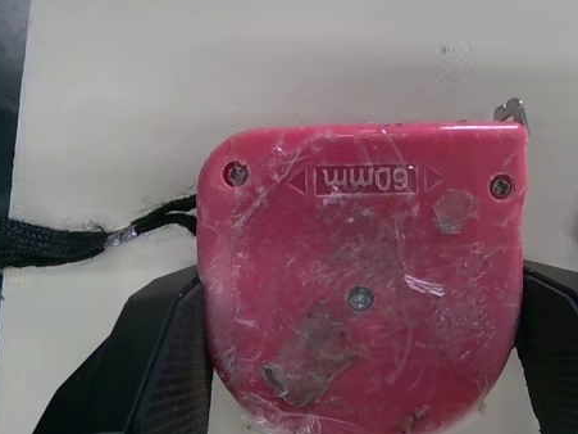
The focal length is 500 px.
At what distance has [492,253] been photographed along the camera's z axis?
0.274 ft

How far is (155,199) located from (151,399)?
5.1cm

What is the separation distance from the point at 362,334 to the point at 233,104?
54mm

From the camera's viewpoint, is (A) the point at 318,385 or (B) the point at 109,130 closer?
(A) the point at 318,385

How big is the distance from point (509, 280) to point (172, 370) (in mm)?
57

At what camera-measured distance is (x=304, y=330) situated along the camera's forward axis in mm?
86

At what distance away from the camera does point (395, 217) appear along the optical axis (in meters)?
0.085

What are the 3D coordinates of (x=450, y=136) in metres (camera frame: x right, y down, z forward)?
(0.027, -0.014, 0.084)

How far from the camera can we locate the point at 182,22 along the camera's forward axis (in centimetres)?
10.8

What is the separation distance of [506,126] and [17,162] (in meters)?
0.096

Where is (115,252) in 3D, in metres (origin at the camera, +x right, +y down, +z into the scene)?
(-0.035, 0.007, 0.104)

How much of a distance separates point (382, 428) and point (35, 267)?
0.246 feet

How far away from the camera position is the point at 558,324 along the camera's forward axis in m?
0.079

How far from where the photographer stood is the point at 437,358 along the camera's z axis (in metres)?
0.084

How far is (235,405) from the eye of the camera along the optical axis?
10.0 centimetres

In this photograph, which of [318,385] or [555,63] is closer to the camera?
[318,385]

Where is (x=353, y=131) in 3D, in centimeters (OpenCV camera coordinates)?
(1.1, -1.4, 8.5)

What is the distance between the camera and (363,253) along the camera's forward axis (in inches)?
3.34

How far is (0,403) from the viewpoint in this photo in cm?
10.3

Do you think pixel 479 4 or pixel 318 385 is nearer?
pixel 318 385
